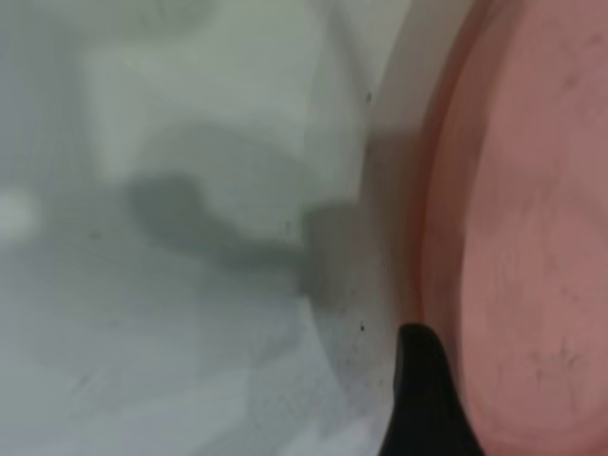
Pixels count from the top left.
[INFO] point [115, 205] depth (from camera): 10.6 cm
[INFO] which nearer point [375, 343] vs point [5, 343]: point [5, 343]
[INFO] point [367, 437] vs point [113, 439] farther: point [367, 437]
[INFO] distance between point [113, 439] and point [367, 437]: 6.7 cm
